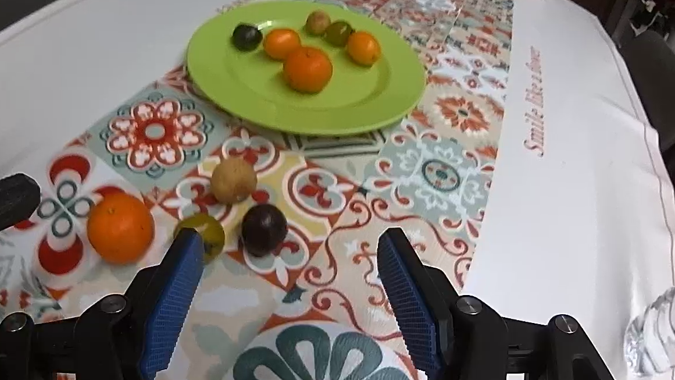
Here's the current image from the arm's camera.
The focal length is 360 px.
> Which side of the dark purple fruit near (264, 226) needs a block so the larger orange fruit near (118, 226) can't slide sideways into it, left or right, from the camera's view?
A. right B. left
B. left
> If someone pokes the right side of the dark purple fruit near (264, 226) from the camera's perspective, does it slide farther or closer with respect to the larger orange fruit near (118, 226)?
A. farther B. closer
B. closer
